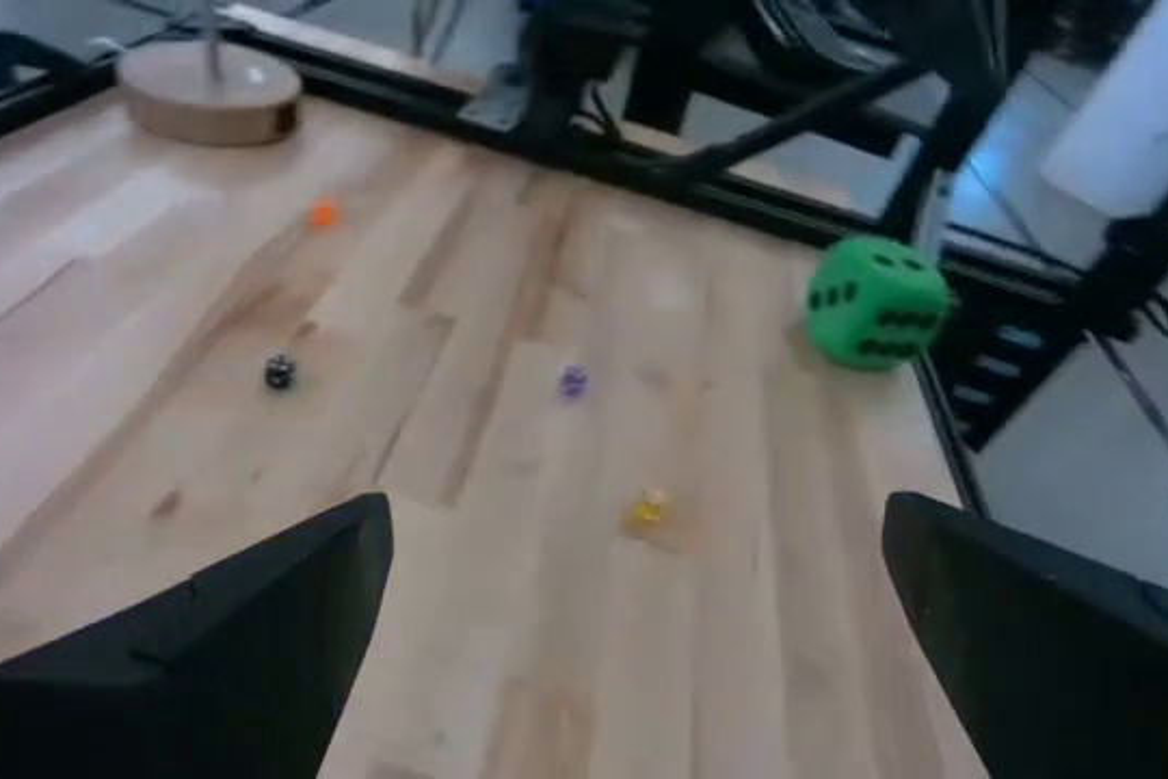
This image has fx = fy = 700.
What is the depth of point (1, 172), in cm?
47.6
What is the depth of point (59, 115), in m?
0.546
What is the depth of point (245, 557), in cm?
8.2
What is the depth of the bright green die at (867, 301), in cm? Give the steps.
Physical size ≈ 10.5 cm
Edges: (813, 275), (935, 335)
Size in pixels = √((935 − 813)² + (335 − 275)²) = 136 px
Depth = focal length × physical size / size in pixels = 700 × 10.5 / 136 = 54.0 cm
